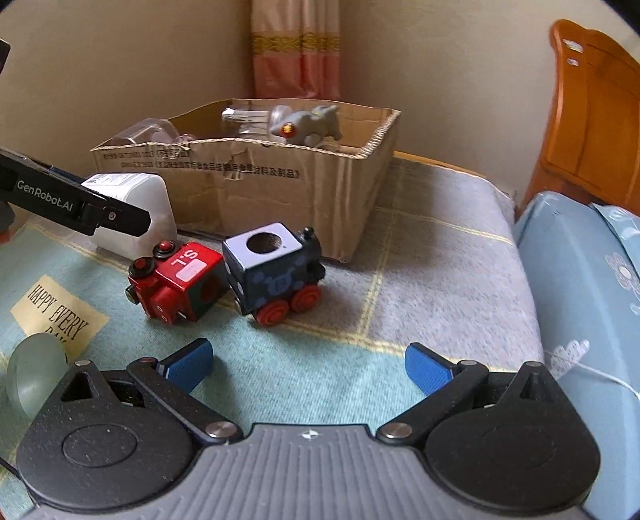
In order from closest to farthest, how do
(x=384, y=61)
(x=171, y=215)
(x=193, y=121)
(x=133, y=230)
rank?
(x=133, y=230) → (x=171, y=215) → (x=193, y=121) → (x=384, y=61)

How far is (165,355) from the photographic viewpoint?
0.148 meters

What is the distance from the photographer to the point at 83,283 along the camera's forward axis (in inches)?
7.34

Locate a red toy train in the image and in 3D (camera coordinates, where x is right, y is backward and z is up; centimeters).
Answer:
(176, 280), at (-7.3, -15.4, -0.3)

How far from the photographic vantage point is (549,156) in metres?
0.607

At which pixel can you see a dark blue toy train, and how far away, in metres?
(276, 272), 0.141 metres

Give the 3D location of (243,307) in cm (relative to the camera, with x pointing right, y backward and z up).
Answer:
(-3.5, -15.7, -1.7)

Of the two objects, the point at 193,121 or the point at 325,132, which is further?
the point at 193,121

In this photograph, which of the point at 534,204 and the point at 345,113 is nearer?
the point at 345,113

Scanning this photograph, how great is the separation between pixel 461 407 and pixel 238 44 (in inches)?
35.07

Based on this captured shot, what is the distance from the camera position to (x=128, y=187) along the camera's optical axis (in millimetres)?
163

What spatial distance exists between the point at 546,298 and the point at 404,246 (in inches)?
21.95

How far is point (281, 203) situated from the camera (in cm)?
18.4

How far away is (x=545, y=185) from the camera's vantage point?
66.7 centimetres

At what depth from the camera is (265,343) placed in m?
0.158

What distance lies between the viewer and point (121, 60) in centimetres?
35.0

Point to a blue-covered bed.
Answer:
[592,288]

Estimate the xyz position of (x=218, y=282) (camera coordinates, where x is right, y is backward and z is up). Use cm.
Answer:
(-5.5, -17.4, -0.5)

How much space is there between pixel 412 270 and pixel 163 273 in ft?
0.543

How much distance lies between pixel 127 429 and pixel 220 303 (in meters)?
0.134

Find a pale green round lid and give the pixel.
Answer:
(34, 372)
